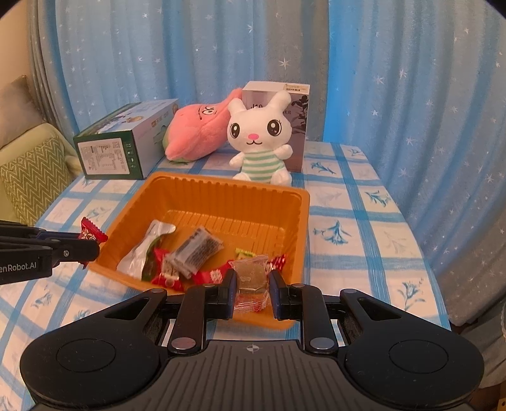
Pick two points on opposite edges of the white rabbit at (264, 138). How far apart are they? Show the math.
Physical span: about 12.1 cm
Endpoints: (227, 139), (290, 138)
Span in pixels = sqrt((290 - 227)^2 + (139 - 138)^2) = 63 px
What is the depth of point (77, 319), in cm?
26.0
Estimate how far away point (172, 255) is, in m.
0.30
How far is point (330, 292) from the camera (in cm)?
30.6
